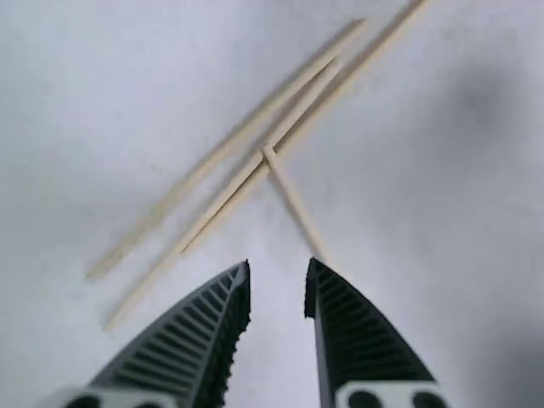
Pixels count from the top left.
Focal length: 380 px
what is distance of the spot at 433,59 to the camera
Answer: around 18.3 centimetres
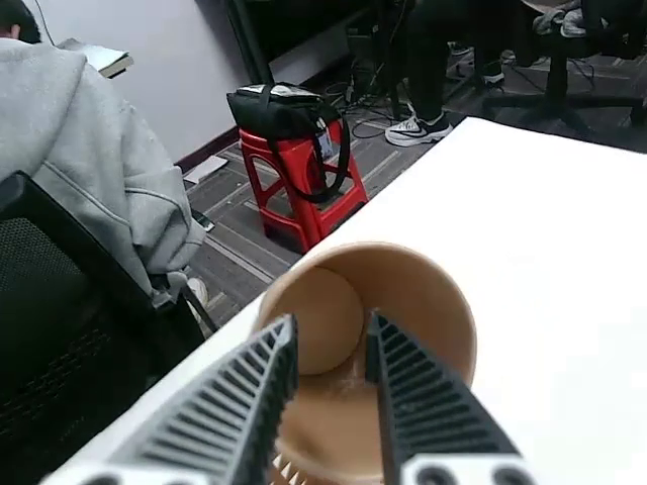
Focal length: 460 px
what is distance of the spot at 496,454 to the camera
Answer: around 8.0 centimetres
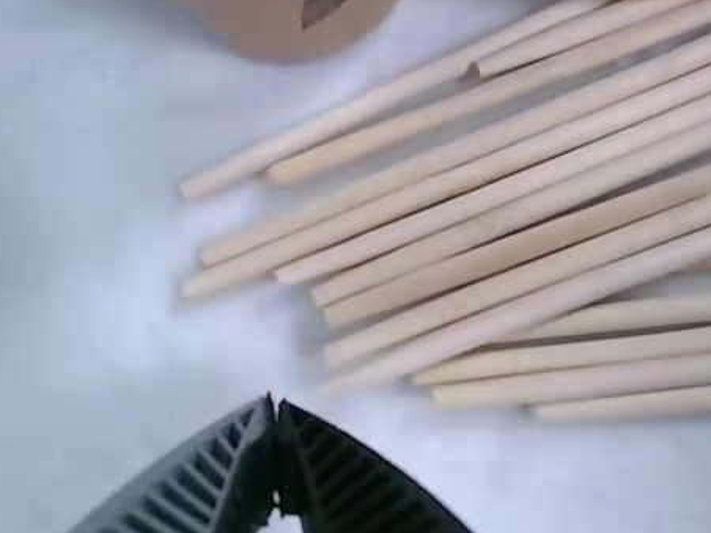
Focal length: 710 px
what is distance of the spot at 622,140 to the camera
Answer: around 14.4 centimetres
